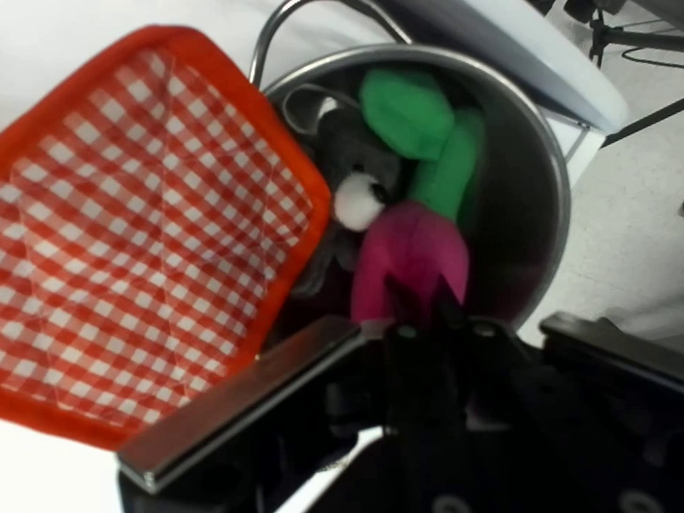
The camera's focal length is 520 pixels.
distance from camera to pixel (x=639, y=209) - 1204 mm
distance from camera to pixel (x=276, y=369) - 111 mm
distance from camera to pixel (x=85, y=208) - 124 mm
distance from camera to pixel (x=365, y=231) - 184 mm
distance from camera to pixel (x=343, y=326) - 127 mm
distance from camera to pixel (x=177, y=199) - 137 mm
